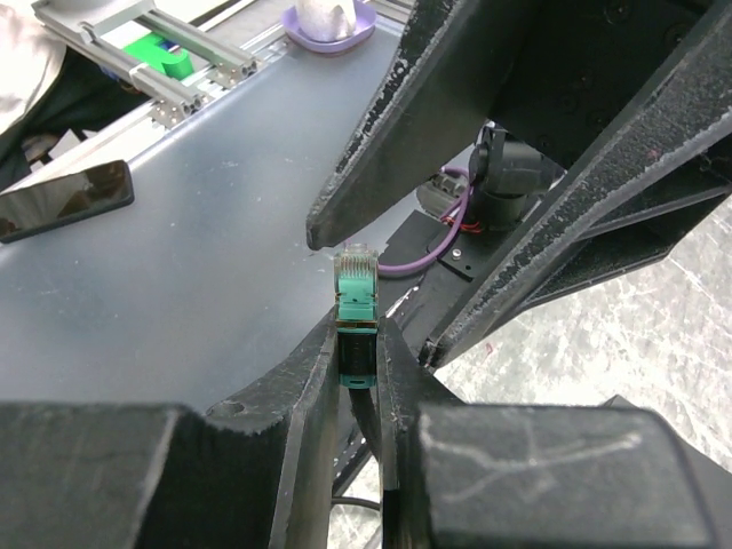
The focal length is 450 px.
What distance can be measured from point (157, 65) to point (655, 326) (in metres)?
0.826

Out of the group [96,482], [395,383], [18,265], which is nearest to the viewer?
[96,482]

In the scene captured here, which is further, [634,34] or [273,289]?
[273,289]

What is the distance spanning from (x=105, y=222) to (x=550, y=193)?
617 mm

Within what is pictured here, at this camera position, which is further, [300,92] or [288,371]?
[300,92]

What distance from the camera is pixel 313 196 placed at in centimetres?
59.0

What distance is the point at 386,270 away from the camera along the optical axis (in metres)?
0.518

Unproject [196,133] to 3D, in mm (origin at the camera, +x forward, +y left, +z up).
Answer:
(659, 263, 206)

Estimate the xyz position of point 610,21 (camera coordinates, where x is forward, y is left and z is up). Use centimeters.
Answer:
(10.7, -5.7, 6.0)

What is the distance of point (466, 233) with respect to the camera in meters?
0.544

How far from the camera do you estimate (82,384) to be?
45.6cm

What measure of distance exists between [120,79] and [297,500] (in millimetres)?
871

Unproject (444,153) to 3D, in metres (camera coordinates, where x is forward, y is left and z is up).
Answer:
(0.130, -0.020, 0.034)

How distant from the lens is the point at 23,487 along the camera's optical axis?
0.099ft

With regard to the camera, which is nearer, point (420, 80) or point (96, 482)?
point (96, 482)

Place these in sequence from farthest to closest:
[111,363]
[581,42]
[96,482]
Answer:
[111,363], [581,42], [96,482]

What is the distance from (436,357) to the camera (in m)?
0.096

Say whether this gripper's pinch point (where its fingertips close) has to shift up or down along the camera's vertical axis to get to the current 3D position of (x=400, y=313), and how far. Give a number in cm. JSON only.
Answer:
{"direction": "down", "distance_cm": 2.7}

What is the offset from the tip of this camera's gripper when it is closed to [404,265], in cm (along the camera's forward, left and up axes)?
(37.0, -3.9, 2.6)

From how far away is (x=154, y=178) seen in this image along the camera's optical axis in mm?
611

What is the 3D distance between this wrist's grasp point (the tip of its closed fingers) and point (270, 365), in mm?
342

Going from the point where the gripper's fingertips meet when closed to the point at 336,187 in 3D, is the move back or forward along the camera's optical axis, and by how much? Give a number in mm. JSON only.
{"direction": "back", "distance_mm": 49}

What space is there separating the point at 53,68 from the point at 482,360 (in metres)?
0.915

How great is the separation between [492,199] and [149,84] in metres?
0.559

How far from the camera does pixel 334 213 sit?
102 mm

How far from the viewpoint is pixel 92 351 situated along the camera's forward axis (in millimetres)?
476

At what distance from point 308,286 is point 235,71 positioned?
43.0cm
